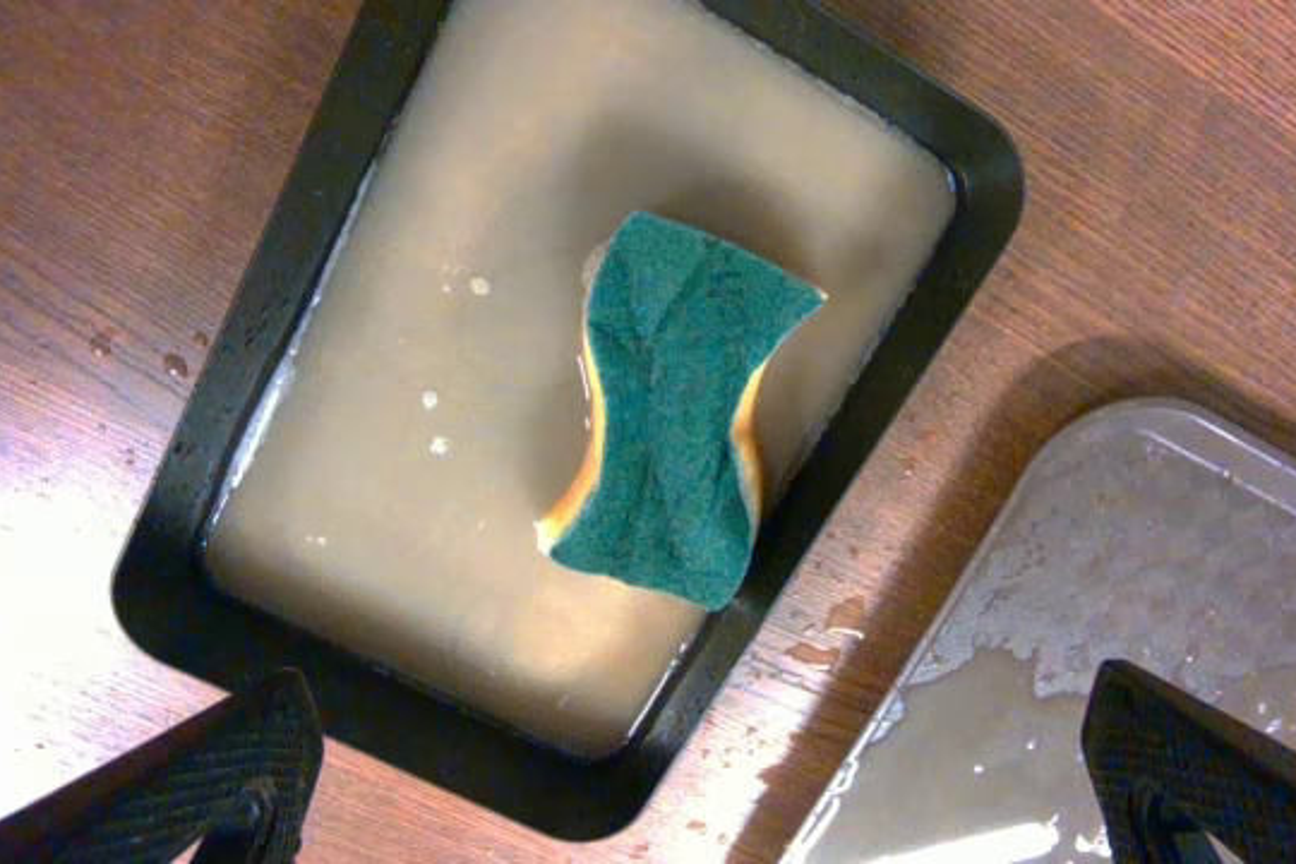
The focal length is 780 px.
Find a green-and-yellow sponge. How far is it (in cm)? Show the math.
Position in the image: (697, 308)
Endpoints: (625, 581), (720, 242)
Size in pixels = sqrt((720 - 625)^2 + (581 - 242)^2) = 352 px
True size: about 11.3 cm
Depth = focal length * true size / size in pixels = 780 * 11.3 / 352 = 25.0 cm
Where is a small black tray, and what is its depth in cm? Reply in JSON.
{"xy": [207, 634], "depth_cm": 26.6}
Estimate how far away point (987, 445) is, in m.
0.285
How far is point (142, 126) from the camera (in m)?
0.251
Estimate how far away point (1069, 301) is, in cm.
27.3
